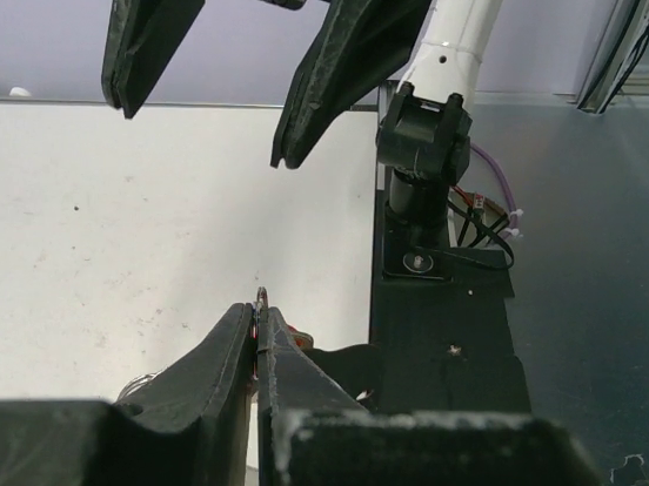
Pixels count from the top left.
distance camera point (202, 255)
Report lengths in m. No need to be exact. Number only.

0.55

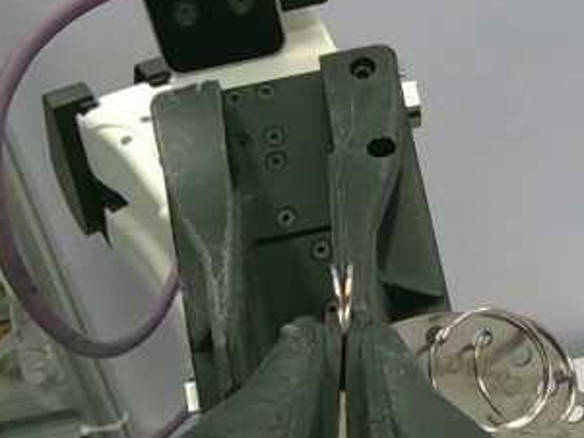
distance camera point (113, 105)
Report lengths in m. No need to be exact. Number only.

0.51

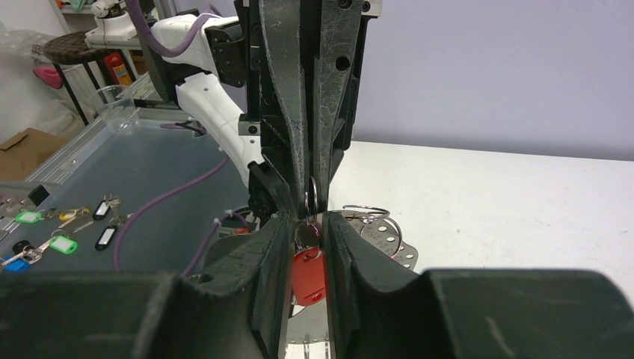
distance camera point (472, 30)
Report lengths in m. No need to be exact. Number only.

0.55

